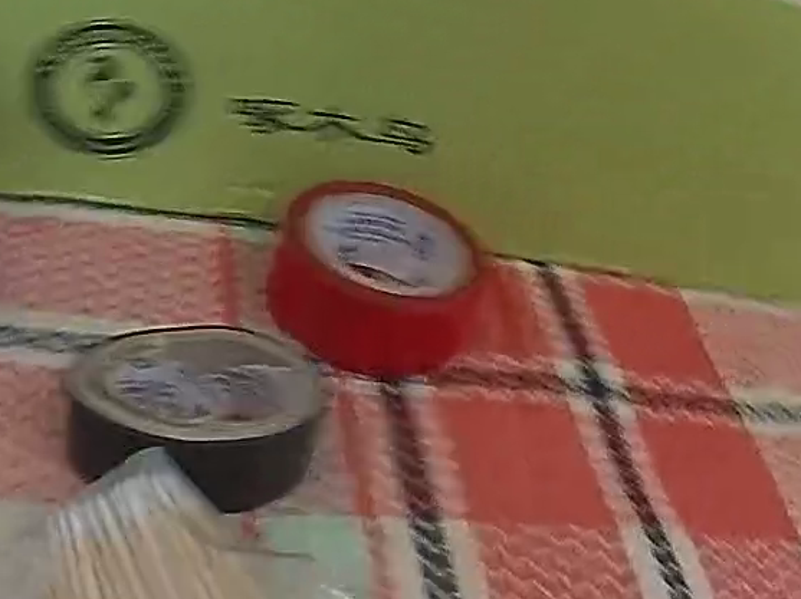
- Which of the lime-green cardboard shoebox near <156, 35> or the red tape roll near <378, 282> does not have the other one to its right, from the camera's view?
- the red tape roll
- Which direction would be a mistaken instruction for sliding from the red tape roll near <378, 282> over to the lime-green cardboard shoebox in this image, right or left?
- right
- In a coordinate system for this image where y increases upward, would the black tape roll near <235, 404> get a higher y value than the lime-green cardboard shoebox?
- no
